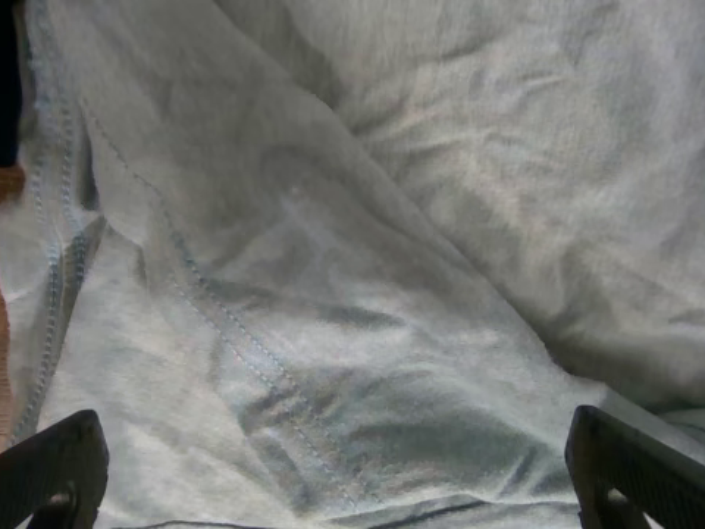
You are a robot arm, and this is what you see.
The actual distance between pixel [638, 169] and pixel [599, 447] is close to 8.3 centimetres.
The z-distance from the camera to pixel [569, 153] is 13.1 centimetres.
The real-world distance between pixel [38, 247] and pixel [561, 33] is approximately 14.7 centimetres.
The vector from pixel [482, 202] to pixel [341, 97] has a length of 4.7 centimetres.
